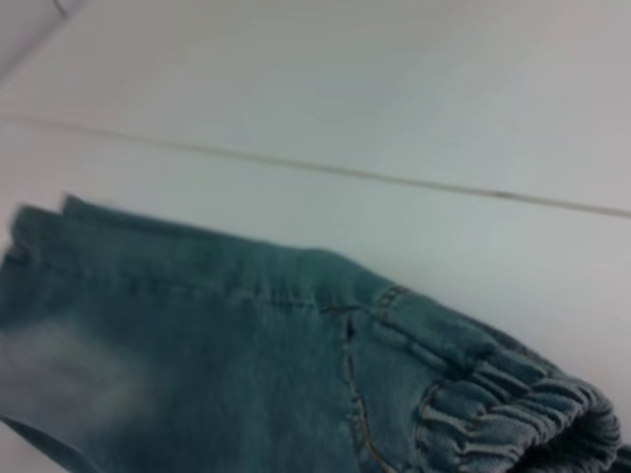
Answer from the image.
From where the picture was taken, pixel (167,120) is about 0.606 metres away.
The range from the camera to pixel (613,78) is 0.429 metres.
Of pixel (350,101) and pixel (129,47), the more remote from the camera is pixel (129,47).
Measured from the camera, pixel (348,179) is 0.459 metres away.
